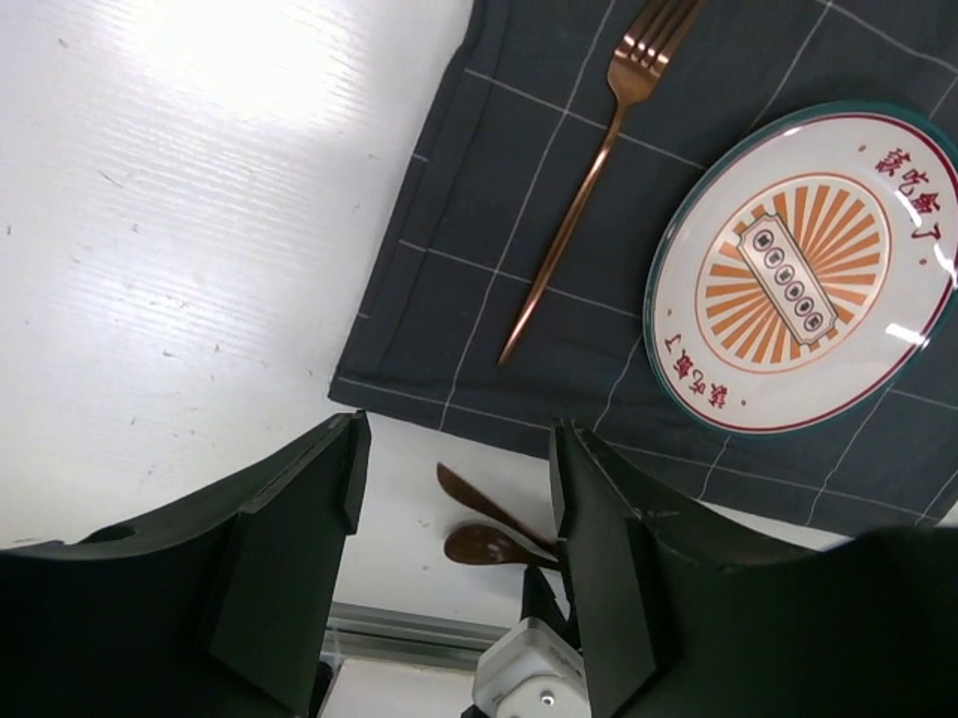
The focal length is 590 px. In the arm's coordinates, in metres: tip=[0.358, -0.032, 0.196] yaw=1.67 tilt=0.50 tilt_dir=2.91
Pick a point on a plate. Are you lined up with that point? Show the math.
Plate: at (803, 277)
Where the gripper would land: (411, 262)
Offset right in the picture ≈ 0.233 m
Offset up in the picture ≈ -0.016 m
Picture right, in the arm's axes = (cos(yaw), sin(yaw)) = (cos(1.67), sin(1.67)) = (-0.099, 0.995)
Picture up, in the arm's axes = (-sin(yaw), cos(yaw)) = (-0.995, -0.099)
Move = offset right × picture right + offset up × picture up = 0.233 × (-0.099, 0.995) + (-0.016) × (-0.995, -0.099) = (-0.007, 0.233) m
Target = tip + move = (0.358, -0.032) + (-0.007, 0.233) = (0.351, 0.201) m
Distance to move = √((-0.007)² + 0.233²) = 0.233 m
Lined up (within 0.02 m)? 0.233 ≥ 0.02, so no
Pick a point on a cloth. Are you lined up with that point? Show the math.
Cloth: at (524, 105)
Where the gripper would land: (411, 262)
Offset right in the picture ≈ 0.058 m
Offset up in the picture ≈ 0.077 m
Picture right, in the arm's axes = (cos(yaw), sin(yaw)) = (cos(1.67), sin(1.67)) = (-0.099, 0.995)
Picture up, in the arm's axes = (-sin(yaw), cos(yaw)) = (-0.995, -0.099)
Move = offset right × picture right + offset up × picture up = 0.058 × (-0.099, 0.995) + 0.077 × (-0.995, -0.099) = (-0.082, 0.050) m
Target = tip + move = (0.358, -0.032) + (-0.082, 0.050) = (0.276, 0.018) m
Distance to move = √((-0.082)² + 0.050²) = 0.096 m
Lined up (within 0.02 m)? 0.096 ≥ 0.02, so no
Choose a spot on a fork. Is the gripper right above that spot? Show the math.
Fork: at (653, 38)
Where the gripper would land: (411, 262)
Offset right in the picture ≈ 0.118 m
Offset up in the picture ≈ 0.107 m
Picture right, in the arm's axes = (cos(yaw), sin(yaw)) = (cos(1.67), sin(1.67)) = (-0.099, 0.995)
Picture up, in the arm's axes = (-sin(yaw), cos(yaw)) = (-0.995, -0.099)
Move = offset right × picture right + offset up × picture up = 0.118 × (-0.099, 0.995) + 0.107 × (-0.995, -0.099) = (-0.118, 0.107) m
Target = tip + move = (0.358, -0.032) + (-0.118, 0.107) = (0.240, 0.075) m
Distance to move = √((-0.118)² + 0.107²) = 0.159 m
Lined up (within 0.02 m)? 0.159 ≥ 0.02, so no
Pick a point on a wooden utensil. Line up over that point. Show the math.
Wooden utensil: at (454, 485)
Where the gripper would land: (411, 262)
Offset right in the picture ≈ 0.022 m
Offset up in the picture ≈ -0.152 m
Picture right, in the arm's axes = (cos(yaw), sin(yaw)) = (cos(1.67), sin(1.67)) = (-0.099, 0.995)
Picture up, in the arm's axes = (-sin(yaw), cos(yaw)) = (-0.995, -0.099)
Move = offset right × picture right + offset up × picture up = 0.022 × (-0.099, 0.995) + (-0.152) × (-0.995, -0.099) = (0.149, 0.037) m
Target = tip + move = (0.358, -0.032) + (0.149, 0.037) = (0.507, 0.005) m
Distance to move = √(0.149² + 0.037²) = 0.154 m
Lined up already (within 0.02 m)? 0.154 ≥ 0.02, so no
